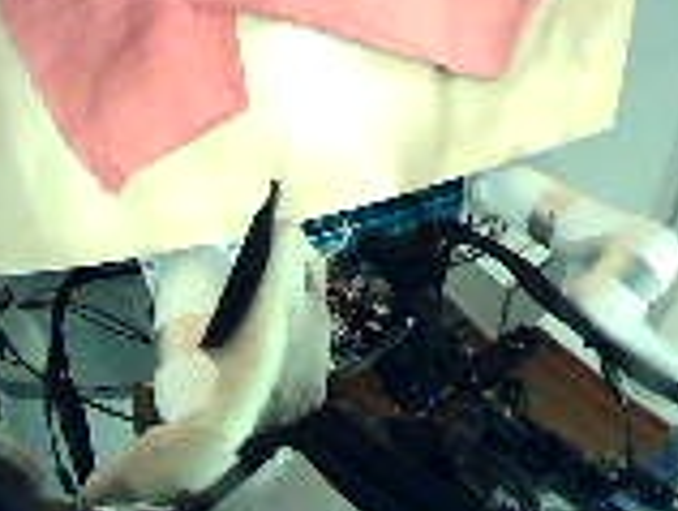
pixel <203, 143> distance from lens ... 27.3 centimetres
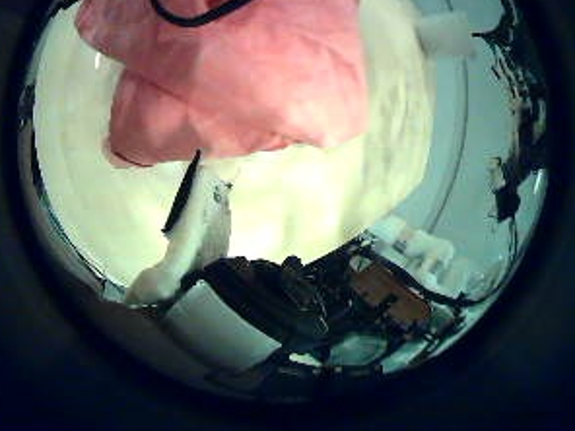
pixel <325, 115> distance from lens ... 10.3 centimetres
